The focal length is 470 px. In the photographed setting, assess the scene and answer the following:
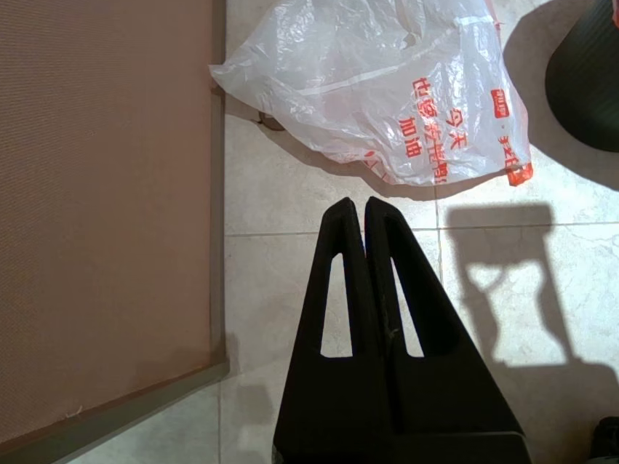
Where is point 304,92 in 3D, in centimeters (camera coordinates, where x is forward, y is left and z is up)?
(65.3, 0.8, 19.0)

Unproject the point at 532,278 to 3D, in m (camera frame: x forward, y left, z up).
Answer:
(0.648, -0.306, -0.064)

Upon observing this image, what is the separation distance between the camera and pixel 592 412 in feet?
2.009

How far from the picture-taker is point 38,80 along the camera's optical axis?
31.3cm

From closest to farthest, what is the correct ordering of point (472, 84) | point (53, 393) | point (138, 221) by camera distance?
point (53, 393) < point (138, 221) < point (472, 84)

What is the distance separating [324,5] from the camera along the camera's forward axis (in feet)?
2.203

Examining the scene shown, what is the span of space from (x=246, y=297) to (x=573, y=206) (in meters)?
0.478

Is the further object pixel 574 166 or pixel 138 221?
pixel 574 166

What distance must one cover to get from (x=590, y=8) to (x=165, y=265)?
1.887 feet

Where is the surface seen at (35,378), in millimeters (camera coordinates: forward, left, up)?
(303, 174, -93)

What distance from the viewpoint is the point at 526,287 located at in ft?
2.121

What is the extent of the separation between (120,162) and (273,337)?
1.104ft

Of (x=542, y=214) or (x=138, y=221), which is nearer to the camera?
(x=138, y=221)

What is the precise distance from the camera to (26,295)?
0.297 meters

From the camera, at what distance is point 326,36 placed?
2.207ft

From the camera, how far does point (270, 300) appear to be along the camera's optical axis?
25.98 inches

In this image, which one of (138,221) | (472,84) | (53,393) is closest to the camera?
(53,393)

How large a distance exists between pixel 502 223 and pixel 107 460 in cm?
62.6

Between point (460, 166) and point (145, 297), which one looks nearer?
point (145, 297)

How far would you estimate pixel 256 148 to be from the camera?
70.3 centimetres

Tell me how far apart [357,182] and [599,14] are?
0.349 metres

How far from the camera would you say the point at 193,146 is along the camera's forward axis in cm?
57.8

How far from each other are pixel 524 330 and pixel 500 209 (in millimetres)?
169
